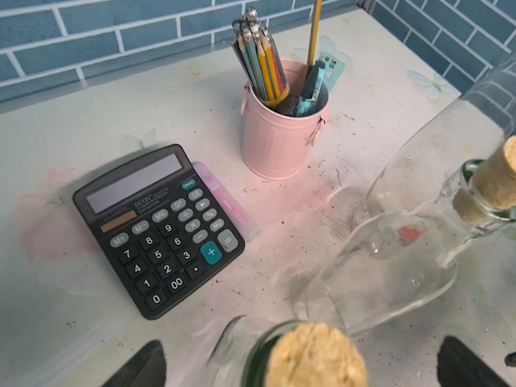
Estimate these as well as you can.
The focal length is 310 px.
<question>What's the horizontal offset of the cork near x=317, y=368 from the tool tip in this view, in centimeters? Just the number. Use signs: + is right.</question>
<answer>+0.3</answer>
